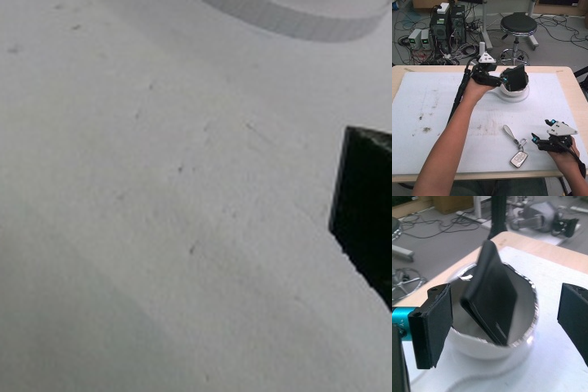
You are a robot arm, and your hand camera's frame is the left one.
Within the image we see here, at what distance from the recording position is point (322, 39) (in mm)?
274

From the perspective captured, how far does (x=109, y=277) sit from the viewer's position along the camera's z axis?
0.472 ft

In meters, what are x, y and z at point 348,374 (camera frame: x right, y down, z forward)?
(0.045, 0.054, 0.157)

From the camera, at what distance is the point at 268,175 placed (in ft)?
0.647

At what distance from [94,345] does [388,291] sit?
7.3 centimetres

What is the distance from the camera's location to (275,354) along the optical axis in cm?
15.1

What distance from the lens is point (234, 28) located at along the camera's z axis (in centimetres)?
25.0

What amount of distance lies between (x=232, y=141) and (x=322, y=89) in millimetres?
73

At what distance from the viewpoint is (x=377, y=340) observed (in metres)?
0.171

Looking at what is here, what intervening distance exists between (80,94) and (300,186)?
0.303 ft

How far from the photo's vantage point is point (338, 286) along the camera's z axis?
0.178 meters

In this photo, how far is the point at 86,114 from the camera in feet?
0.584

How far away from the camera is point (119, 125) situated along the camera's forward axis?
18.1cm

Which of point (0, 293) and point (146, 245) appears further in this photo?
point (146, 245)

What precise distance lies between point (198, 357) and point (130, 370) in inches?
0.81

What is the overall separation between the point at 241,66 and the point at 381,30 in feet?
0.406

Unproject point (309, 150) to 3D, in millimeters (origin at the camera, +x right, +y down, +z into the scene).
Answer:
(46, -19, 216)

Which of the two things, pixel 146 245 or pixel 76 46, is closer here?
pixel 146 245

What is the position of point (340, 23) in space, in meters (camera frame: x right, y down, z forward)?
(0.075, -0.091, 0.272)

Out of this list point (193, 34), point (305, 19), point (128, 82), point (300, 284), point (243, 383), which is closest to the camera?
point (243, 383)

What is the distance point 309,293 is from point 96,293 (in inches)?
2.87

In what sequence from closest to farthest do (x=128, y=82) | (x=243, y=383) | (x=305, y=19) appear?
1. (x=243, y=383)
2. (x=128, y=82)
3. (x=305, y=19)

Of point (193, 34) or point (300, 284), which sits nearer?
point (300, 284)
